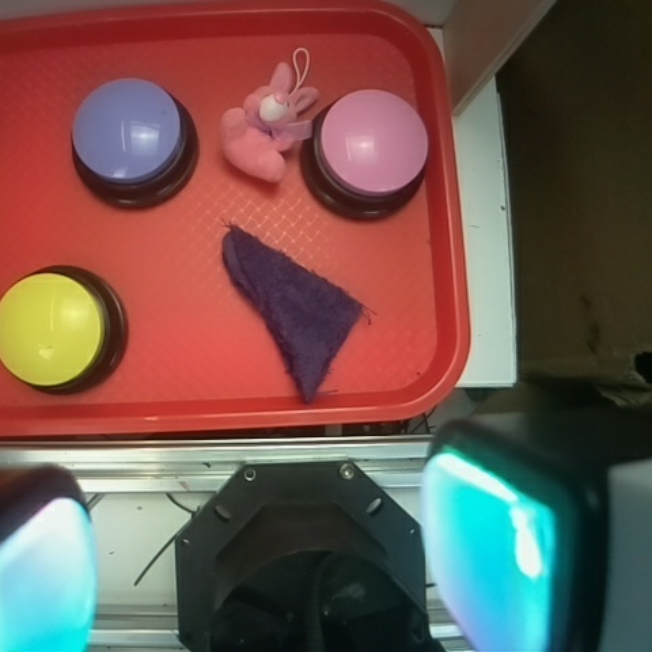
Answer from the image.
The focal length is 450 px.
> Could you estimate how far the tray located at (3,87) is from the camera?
314 millimeters
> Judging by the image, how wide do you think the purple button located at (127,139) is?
69 millimeters
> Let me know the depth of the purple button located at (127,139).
280 millimeters
